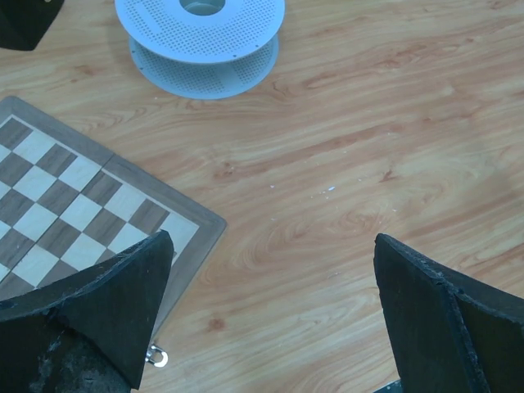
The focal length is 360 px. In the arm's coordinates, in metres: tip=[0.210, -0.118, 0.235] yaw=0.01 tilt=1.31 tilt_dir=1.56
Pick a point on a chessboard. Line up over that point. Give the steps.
Chessboard: pixel (38, 204)
Spot straight below the gripper: (252, 308)
Error right in the image ≈ -0.216 m
Error up in the image ≈ 0.089 m
Image right, in the arm's axes = (cos(yaw), sin(yaw)) = (cos(0.01), sin(0.01)) = (1.000, 0.010)
Image up, in the arm's axes = (-sin(yaw), cos(yaw)) = (-0.010, 1.000)
Move = error right × image right + error up × image up = -0.216 × (1.000, 0.010) + 0.089 × (-0.010, 1.000) = (-0.217, 0.087) m
New position = tip + move = (0.210, -0.118) + (-0.217, 0.087) = (-0.007, -0.031) m
Distance to move = √((-0.217)² + 0.087²) = 0.234 m
Lined up already (within 0.02 m)? 0.234 ≥ 0.02, so no
